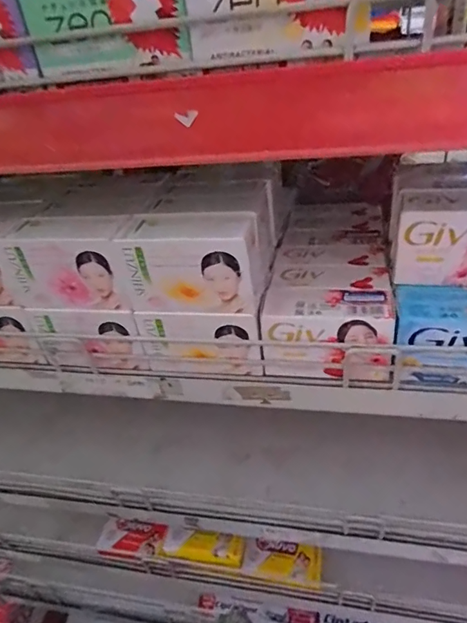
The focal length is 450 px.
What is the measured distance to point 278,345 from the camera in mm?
328

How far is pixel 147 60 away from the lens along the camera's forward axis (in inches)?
9.39

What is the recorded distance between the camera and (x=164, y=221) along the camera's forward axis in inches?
12.19

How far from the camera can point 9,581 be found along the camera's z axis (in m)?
0.68

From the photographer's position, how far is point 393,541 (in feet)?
1.41

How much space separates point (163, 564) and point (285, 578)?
0.486ft

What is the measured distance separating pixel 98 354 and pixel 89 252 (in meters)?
0.10

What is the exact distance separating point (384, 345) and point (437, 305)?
4.4 centimetres

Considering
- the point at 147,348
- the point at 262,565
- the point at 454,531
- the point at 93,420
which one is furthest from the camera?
the point at 93,420

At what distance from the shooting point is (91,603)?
2.195 ft

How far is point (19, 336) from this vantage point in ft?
1.20

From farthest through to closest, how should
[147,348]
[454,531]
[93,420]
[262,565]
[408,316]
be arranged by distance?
[93,420]
[262,565]
[454,531]
[147,348]
[408,316]

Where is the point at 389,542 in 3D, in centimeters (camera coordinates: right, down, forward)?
(15.1, 22.4, 43.6)

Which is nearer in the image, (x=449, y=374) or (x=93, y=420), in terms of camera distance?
(x=449, y=374)

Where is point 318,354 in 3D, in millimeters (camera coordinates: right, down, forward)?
(62, 31, 327)

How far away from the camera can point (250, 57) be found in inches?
9.05

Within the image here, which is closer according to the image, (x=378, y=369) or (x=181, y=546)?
(x=378, y=369)

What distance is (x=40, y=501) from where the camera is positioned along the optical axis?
0.52m

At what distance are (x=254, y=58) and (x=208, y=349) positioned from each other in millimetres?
196

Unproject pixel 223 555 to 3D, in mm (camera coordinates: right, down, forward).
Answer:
(-12, 288, 530)

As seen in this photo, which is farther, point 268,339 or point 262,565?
point 262,565

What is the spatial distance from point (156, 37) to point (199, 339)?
0.19 metres

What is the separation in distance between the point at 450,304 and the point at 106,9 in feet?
0.89
